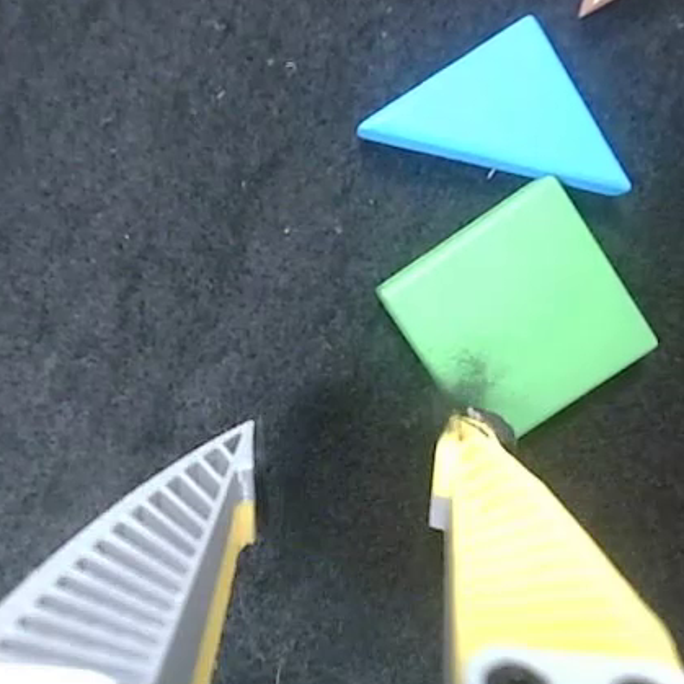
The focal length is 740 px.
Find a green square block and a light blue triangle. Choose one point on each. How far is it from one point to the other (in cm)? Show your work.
Green square block: pixel (519, 317), depth ≈ 12.6 cm
Light blue triangle: pixel (505, 106), depth ≈ 12.6 cm
Offset across the image ≈ 3.6 cm
Depth offset = 12.6 - 12.6 = 0.0 cm
Straight-line distance = sqrt(offset across the image^2 + depth offset^2) = sqrt(3.6^2 + 0.0^2) = 3.6 cm
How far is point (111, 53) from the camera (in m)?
0.129
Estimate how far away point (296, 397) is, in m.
0.134
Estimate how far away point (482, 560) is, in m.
0.093
